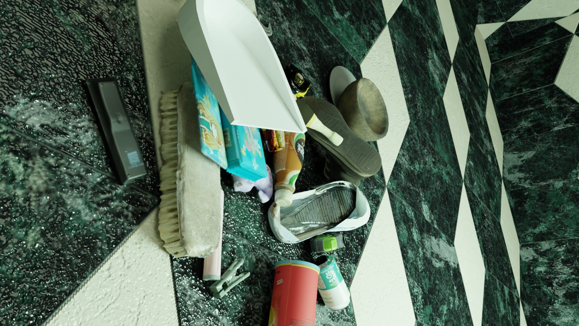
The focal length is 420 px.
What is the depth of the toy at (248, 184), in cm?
73.9
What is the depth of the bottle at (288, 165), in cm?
79.5
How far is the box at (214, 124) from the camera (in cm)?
66.2
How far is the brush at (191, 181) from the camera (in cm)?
62.4
